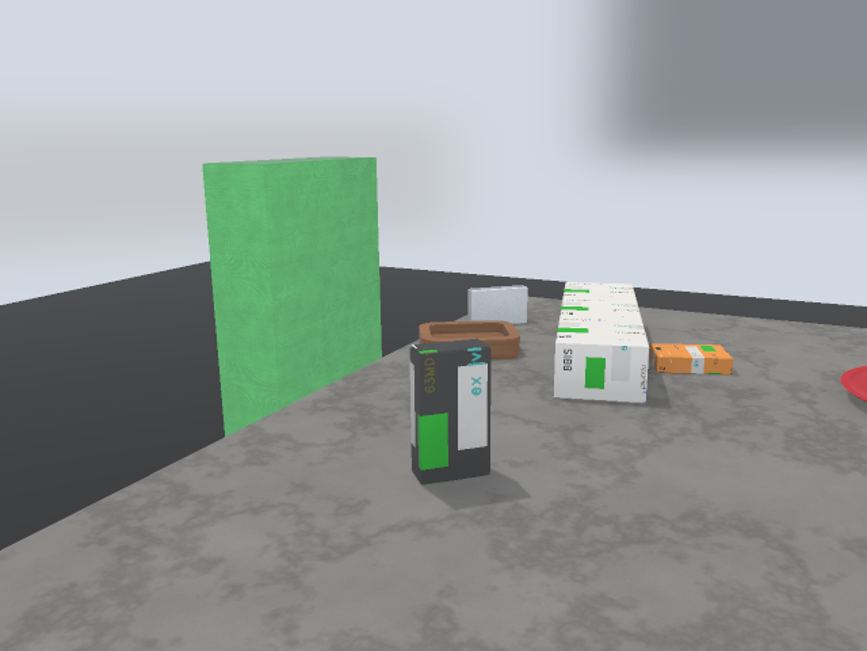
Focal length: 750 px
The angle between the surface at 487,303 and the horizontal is 90 degrees.
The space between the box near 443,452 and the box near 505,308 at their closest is 298 mm.
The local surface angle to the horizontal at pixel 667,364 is 88 degrees.
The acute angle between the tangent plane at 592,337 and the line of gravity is 89 degrees.
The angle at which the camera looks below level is 14 degrees.
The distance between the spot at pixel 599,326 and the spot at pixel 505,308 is 174 mm.
